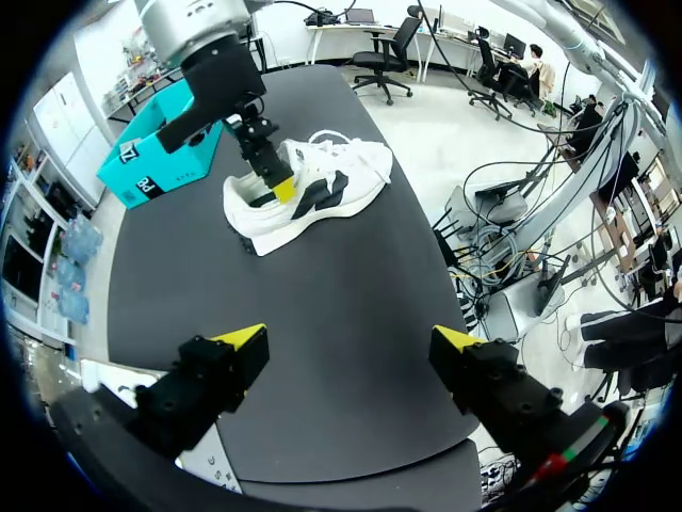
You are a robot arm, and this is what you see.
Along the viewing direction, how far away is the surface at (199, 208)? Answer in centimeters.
37.1 cm.
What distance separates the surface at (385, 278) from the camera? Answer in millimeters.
317 mm.
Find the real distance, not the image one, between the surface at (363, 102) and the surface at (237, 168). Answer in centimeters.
198.7 cm.
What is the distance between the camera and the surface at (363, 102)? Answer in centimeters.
187.3 cm.
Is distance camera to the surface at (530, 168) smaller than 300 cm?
Yes.
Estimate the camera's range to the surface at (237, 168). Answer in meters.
0.414 m.
